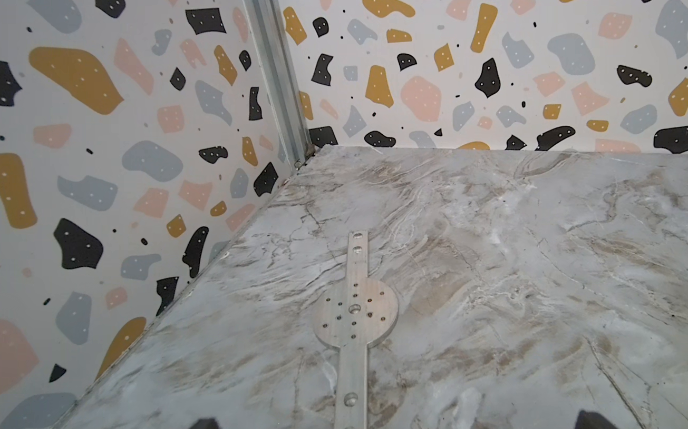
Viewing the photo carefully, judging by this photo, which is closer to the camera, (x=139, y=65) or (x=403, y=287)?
(x=403, y=287)

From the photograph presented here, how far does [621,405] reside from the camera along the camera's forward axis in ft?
0.582

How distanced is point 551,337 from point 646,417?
0.065 metres

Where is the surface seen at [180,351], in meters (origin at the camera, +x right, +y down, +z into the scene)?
(-0.120, 0.097, 0.285)

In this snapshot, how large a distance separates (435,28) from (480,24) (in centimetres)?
5.6

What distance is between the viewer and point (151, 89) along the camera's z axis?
386 mm

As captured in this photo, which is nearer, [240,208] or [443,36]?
[443,36]

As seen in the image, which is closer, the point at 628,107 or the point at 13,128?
the point at 13,128

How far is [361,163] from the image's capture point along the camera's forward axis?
0.489 meters

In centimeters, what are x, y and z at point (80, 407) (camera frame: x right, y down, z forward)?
(-17.3, 12.2, 26.2)

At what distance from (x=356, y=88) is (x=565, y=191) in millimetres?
317

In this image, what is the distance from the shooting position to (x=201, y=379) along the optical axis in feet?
0.849

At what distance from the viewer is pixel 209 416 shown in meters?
0.235

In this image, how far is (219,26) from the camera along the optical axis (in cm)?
46.0

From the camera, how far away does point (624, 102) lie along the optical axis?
15.94 inches

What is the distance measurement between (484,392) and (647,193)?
0.938 feet

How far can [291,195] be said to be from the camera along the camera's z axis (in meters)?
0.452

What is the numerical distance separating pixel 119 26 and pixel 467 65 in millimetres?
369

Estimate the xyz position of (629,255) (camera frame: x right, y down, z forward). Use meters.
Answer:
(0.242, 0.032, 0.265)

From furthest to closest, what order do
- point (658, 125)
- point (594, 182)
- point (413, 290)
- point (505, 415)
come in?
point (658, 125) > point (594, 182) > point (413, 290) > point (505, 415)

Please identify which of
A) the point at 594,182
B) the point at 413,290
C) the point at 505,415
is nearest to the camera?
the point at 505,415

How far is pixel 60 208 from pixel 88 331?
0.324 ft

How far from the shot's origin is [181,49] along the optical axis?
0.415 m
